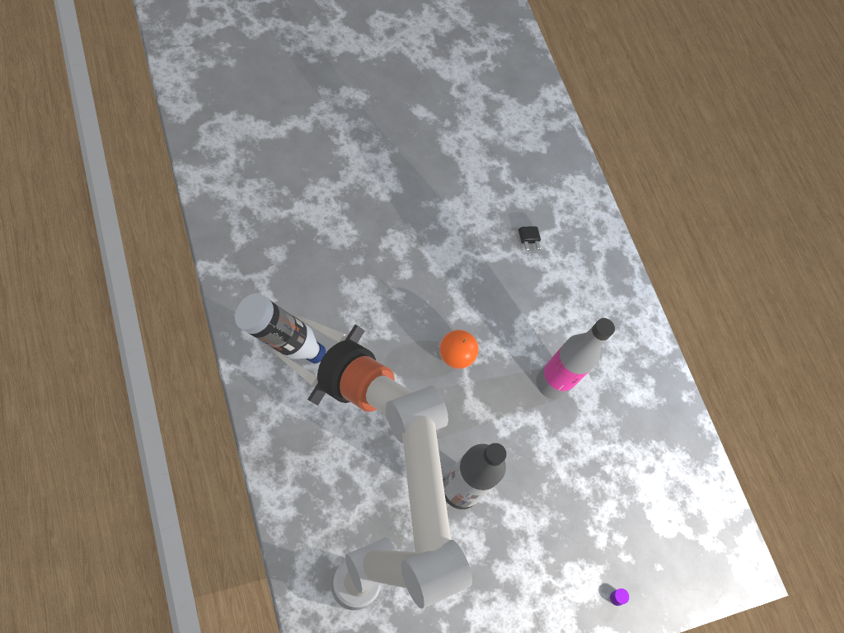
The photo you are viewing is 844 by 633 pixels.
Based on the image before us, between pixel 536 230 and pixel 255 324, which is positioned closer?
pixel 255 324

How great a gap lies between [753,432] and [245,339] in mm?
1738

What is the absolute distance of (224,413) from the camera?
232.5 cm

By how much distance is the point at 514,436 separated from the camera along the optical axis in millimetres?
1516

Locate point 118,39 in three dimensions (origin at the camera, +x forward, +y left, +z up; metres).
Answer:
(2.754, 0.918, 0.836)

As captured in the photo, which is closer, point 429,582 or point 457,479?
point 429,582

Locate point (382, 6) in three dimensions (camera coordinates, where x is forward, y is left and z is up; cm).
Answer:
(186.7, 8.2, 63.6)

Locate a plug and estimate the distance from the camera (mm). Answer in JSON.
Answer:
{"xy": [529, 236], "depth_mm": 1679}

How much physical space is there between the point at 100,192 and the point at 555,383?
78.0cm

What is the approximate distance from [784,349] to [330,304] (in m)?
1.792

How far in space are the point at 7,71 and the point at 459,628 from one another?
2.125 meters

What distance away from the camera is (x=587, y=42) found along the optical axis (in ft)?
10.469

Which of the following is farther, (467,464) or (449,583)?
(467,464)

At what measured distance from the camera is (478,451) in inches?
51.91

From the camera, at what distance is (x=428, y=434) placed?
1062mm

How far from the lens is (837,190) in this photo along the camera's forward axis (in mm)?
3148

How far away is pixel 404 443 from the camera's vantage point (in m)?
1.069

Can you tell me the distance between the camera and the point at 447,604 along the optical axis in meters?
1.372
